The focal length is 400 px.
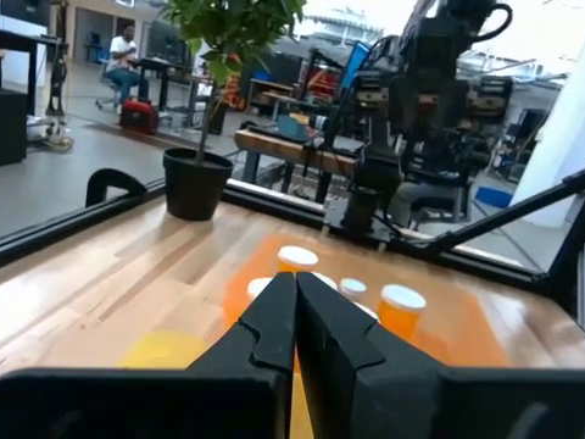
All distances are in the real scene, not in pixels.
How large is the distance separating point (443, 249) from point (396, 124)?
317mm

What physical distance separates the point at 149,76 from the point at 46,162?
238.6 centimetres

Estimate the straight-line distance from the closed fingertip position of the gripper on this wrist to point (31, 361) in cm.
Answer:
30.3

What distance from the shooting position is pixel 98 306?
388 mm

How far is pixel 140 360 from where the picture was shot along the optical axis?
33.4 centimetres

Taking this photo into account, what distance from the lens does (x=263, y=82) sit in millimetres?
4772

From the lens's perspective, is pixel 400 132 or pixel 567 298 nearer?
pixel 400 132

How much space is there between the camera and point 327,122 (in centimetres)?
190.3

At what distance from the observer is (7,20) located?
3.482m

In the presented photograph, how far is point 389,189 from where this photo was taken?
75.4 cm

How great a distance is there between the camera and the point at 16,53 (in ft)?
12.843

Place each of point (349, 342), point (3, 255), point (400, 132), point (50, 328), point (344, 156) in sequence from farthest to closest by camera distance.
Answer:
1. point (344, 156)
2. point (400, 132)
3. point (3, 255)
4. point (50, 328)
5. point (349, 342)

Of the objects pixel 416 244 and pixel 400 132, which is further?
pixel 416 244

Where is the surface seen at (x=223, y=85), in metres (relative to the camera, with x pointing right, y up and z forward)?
(-0.110, 0.212, 0.621)

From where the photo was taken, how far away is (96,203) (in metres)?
0.666

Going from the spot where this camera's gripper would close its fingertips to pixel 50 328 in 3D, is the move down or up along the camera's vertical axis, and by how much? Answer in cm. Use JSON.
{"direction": "down", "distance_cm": 7.9}

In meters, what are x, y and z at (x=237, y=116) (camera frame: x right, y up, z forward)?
(-0.732, 1.347, 5.137)

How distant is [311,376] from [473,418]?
0.053 metres

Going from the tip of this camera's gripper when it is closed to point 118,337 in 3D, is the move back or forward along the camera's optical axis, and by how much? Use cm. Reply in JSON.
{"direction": "forward", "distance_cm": 24.7}

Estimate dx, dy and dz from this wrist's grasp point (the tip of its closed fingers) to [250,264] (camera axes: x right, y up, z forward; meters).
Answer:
(-0.064, -0.045, 0.463)

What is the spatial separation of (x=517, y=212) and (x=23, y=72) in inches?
193.19

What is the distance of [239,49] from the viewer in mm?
593

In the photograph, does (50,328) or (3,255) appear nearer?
(50,328)

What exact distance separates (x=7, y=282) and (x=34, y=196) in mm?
2816

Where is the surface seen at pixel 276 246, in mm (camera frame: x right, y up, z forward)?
(-28, -46, 657)

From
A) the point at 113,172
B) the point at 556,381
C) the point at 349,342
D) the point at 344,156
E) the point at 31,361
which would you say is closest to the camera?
the point at 556,381

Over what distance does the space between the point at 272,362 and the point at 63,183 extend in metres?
3.553
